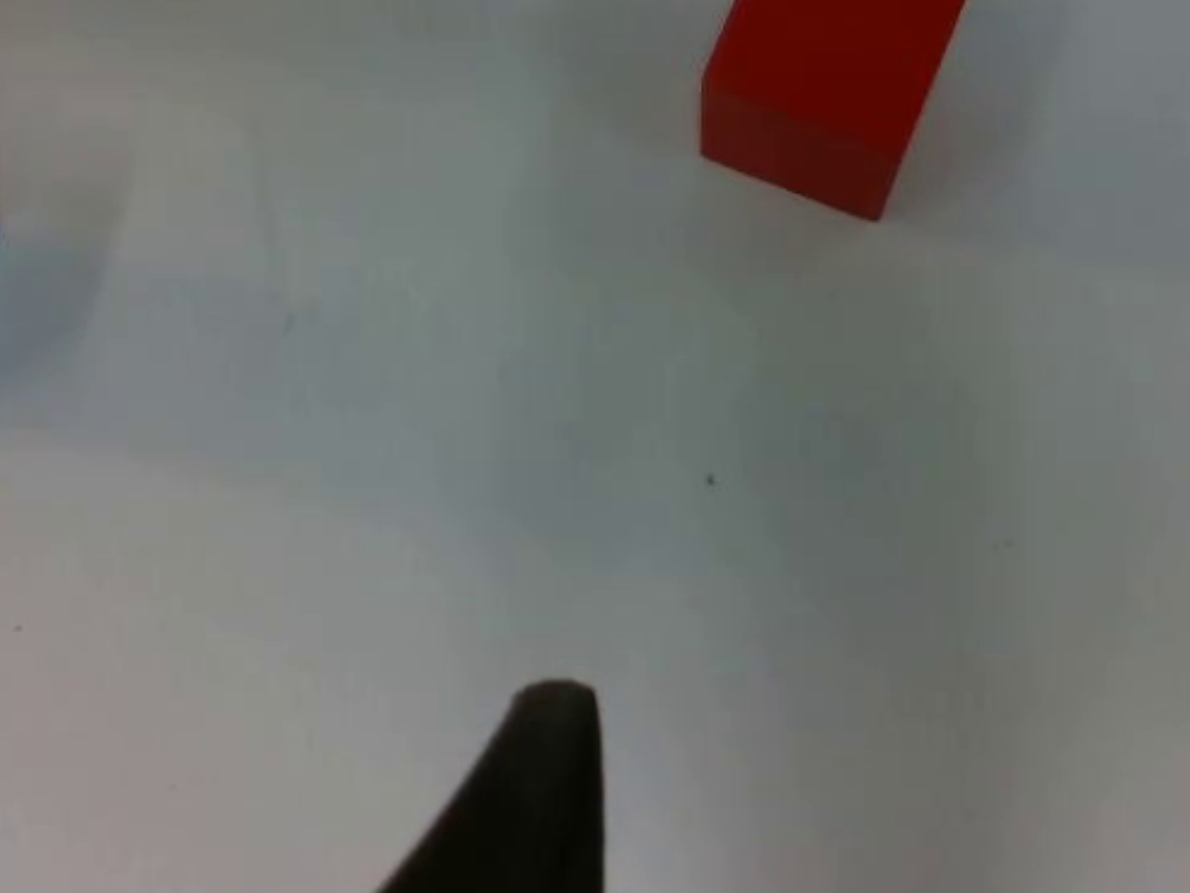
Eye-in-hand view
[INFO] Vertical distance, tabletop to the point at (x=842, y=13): 48 millimeters
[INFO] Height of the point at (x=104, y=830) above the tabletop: 0 millimeters
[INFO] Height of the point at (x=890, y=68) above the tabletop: 48 millimeters
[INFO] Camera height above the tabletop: 350 millimeters
